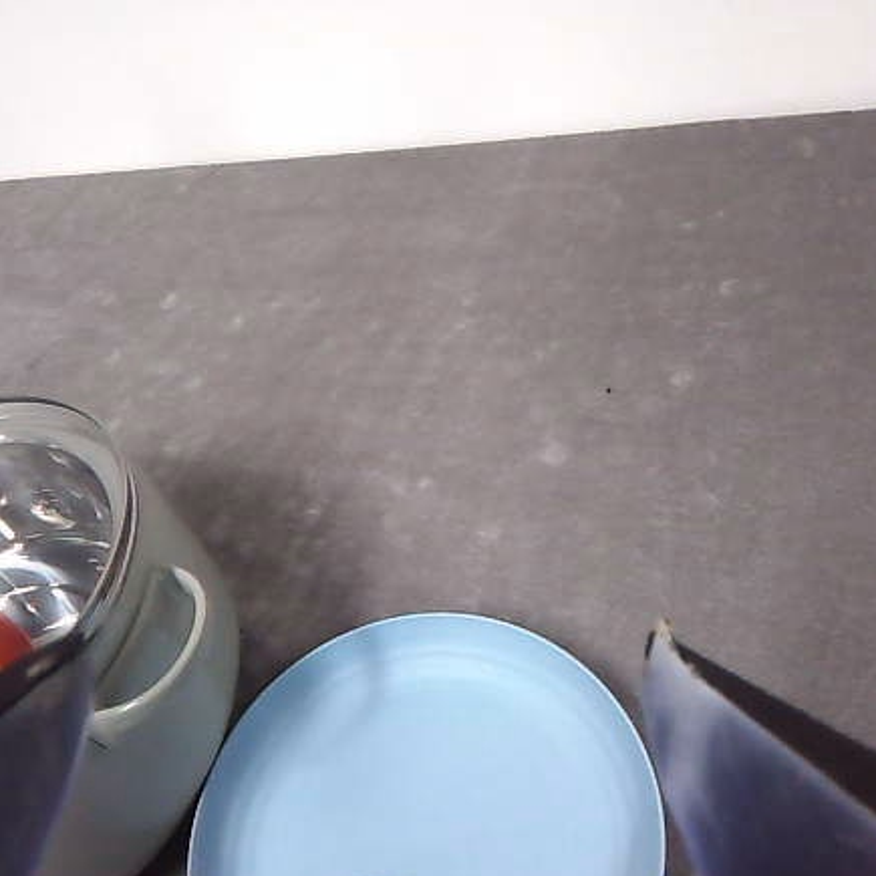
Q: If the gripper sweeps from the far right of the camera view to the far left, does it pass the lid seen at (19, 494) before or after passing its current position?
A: After
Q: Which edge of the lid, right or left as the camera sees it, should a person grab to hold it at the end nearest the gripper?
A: Right
